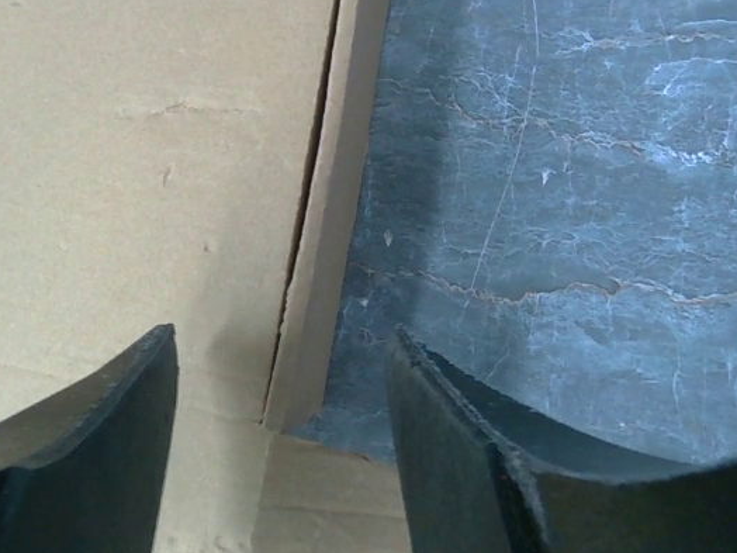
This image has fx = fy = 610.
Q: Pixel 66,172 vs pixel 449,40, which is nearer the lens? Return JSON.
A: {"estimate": "pixel 66,172"}
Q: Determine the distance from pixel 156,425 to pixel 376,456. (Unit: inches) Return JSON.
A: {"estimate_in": 4.4}
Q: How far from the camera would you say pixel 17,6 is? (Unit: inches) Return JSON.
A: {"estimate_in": 7.1}
